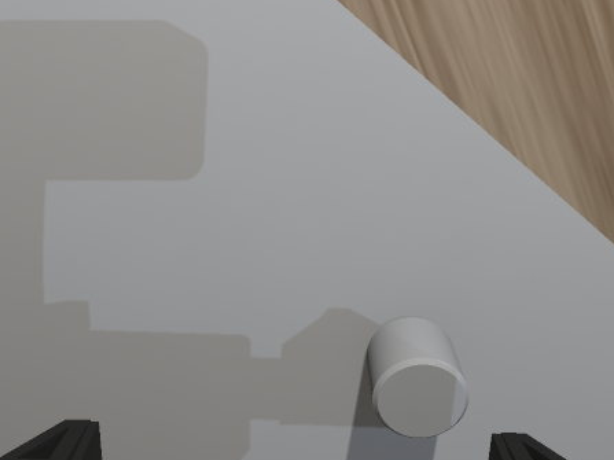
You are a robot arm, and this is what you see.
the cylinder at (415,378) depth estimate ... 8 inches
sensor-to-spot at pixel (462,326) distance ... 9 inches
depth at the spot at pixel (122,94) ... 8 inches
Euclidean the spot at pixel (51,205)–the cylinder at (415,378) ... 5 inches
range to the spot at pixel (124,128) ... 8 inches
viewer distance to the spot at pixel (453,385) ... 8 inches
